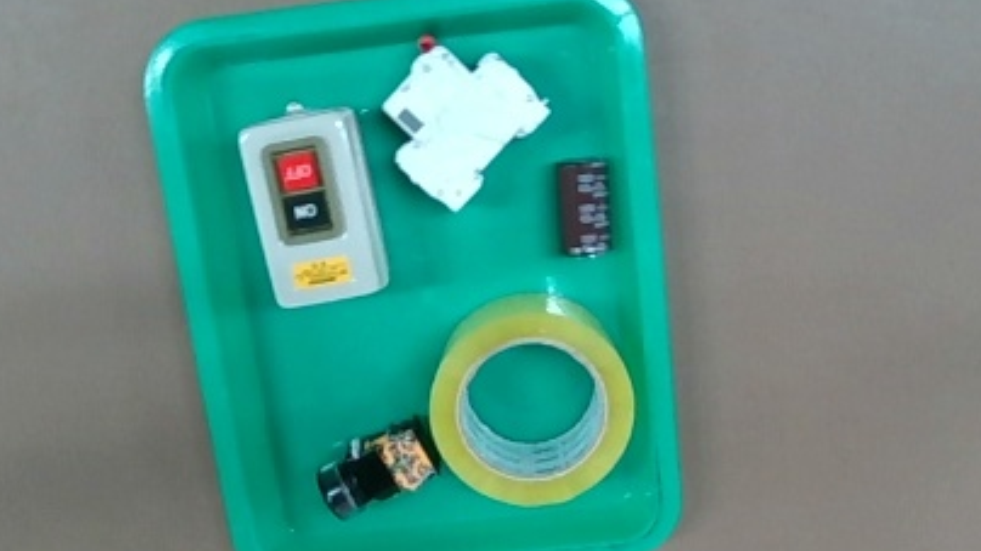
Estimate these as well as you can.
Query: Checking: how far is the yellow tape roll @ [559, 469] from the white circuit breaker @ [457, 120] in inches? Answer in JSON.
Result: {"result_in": 7.8}
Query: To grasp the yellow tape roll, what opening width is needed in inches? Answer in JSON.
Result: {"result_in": 4.4}
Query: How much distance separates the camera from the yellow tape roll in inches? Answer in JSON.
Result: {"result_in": 20.5}
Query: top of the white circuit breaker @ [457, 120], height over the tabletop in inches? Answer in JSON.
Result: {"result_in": 1.4}
